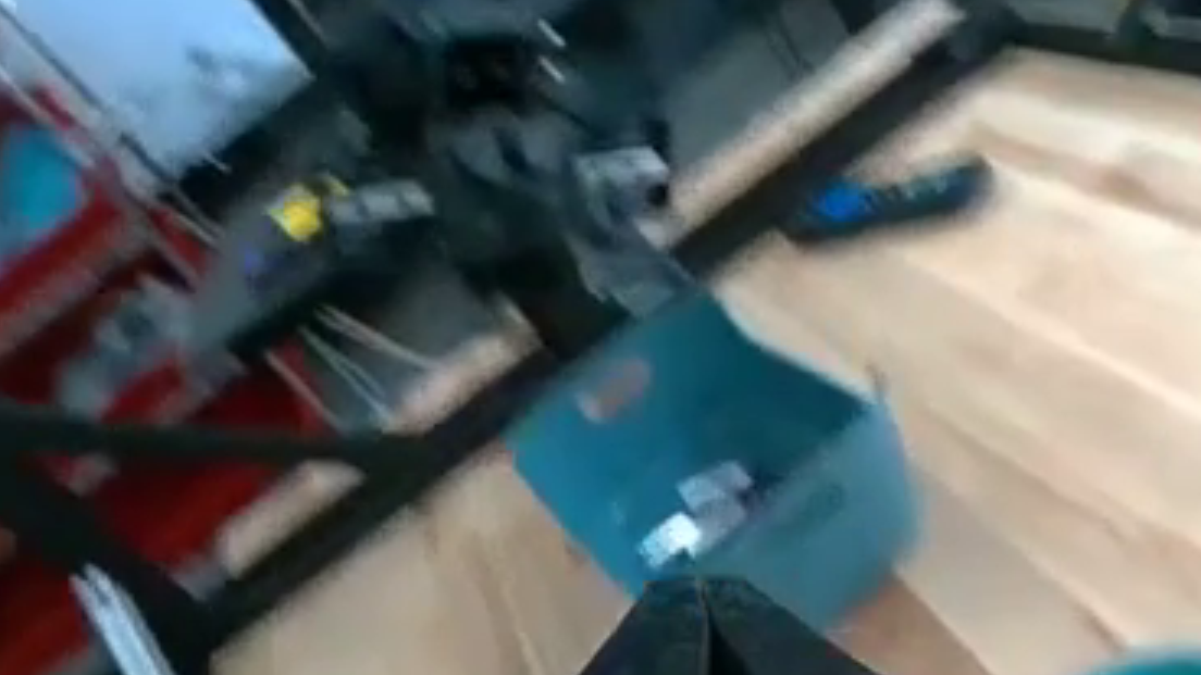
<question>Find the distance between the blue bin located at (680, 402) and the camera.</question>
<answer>I'd say 61.1 centimeters.</answer>
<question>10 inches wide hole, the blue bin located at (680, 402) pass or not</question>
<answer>Yes</answer>
